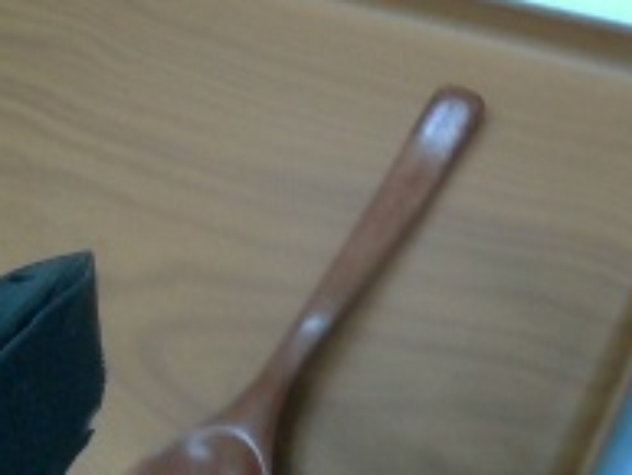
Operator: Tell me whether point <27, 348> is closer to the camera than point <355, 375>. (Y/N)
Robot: Y.
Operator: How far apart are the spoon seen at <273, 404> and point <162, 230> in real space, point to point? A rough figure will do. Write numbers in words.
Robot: Seven centimetres.
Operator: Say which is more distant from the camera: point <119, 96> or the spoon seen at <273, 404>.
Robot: Point <119, 96>.
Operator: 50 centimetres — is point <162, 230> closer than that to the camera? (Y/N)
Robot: Y.
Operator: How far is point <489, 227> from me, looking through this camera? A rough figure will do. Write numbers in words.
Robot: Twenty centimetres.
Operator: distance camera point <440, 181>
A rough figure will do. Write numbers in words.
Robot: Twenty-one centimetres.
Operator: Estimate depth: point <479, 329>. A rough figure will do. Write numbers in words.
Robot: Eighteen centimetres.
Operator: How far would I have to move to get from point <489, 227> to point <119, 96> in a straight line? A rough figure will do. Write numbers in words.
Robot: Fourteen centimetres.
